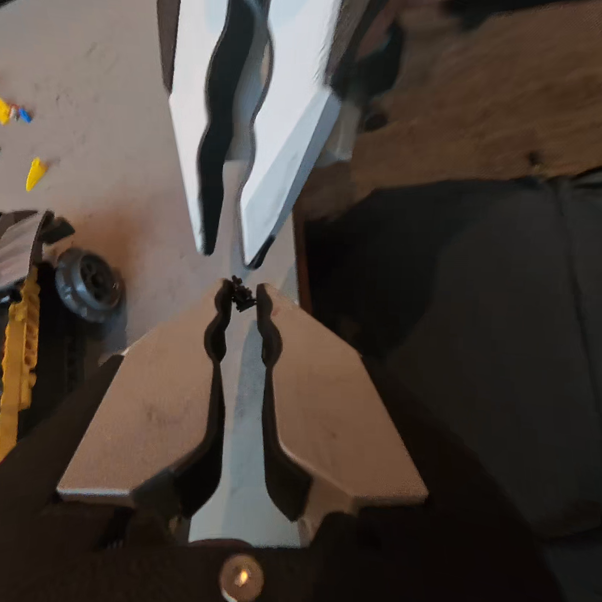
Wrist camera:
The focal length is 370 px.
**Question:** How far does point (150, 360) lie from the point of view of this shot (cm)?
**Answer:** 9 centimetres

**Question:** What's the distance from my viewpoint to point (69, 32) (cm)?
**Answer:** 33 centimetres

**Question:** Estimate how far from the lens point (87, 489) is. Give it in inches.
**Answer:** 2 inches

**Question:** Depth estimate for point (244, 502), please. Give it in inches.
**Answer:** 6 inches

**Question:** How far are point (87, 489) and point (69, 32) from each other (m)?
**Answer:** 0.44 metres

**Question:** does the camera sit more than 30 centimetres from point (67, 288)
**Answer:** no

